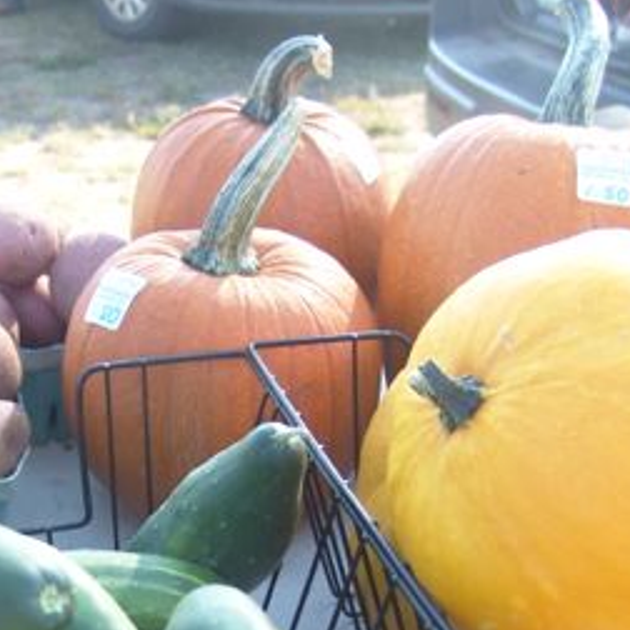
Work out how far the orange pumpkin at [208, 323] is from the camera's viewpoint. (Unit: cm) No need to be exact.
Answer: 82 centimetres.
Find the distance between the pumpkin stem at [246, 201] and the camera. (Unit: cm) No need to be exact.
Answer: 82 centimetres.
At what distance from the camera does the pumpkin at [581, 456] appear (cm)? No need to be exact.
Answer: 60 centimetres.
Would the point at [556, 371] be farther from the viewpoint than the point at [433, 281]?
Answer: No.
The point at [611, 206] — depth (cm)? No need to be exact.
Answer: 84 centimetres.
